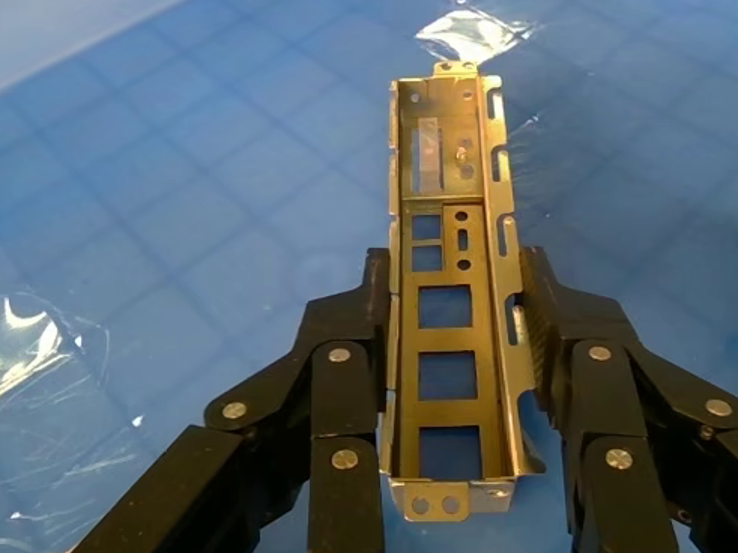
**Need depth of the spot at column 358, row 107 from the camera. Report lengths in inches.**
I'd estimate 9.2in.

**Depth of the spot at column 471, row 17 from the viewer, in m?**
Its depth is about 0.257m.

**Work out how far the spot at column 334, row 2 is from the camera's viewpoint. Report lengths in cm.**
Roughly 27.3cm.

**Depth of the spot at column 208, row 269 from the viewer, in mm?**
It's roughly 199mm from the lens.

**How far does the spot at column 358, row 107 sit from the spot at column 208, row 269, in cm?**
Somewhere around 8.1cm.

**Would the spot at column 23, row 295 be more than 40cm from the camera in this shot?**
No

